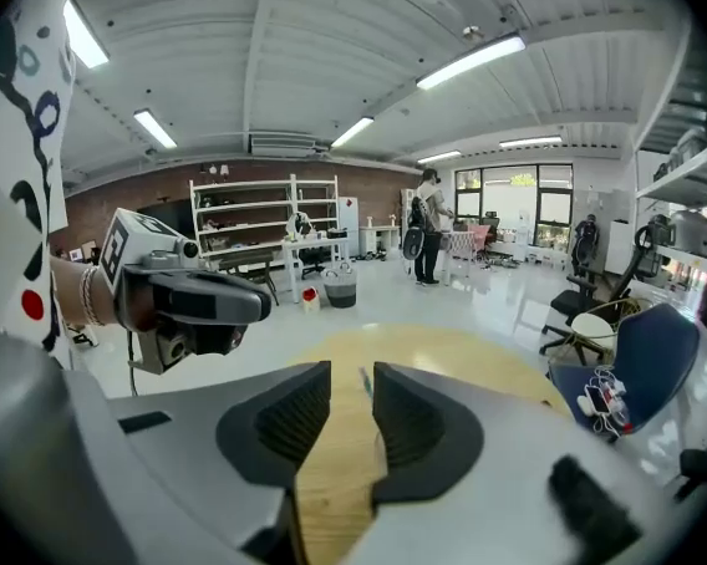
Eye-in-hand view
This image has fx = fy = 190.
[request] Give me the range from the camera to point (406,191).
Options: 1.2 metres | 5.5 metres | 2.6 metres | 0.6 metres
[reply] 5.5 metres
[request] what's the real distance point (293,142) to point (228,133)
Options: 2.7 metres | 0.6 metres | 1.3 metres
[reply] 1.3 metres
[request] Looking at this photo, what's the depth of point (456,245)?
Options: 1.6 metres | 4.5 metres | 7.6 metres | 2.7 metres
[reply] 2.7 metres
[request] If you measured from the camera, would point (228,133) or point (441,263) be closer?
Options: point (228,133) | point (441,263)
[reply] point (228,133)
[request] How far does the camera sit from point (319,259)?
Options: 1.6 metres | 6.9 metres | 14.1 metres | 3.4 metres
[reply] 3.4 metres
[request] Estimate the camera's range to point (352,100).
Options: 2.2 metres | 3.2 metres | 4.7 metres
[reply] 2.2 metres
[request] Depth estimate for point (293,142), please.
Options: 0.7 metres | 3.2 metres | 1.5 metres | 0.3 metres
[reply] 3.2 metres
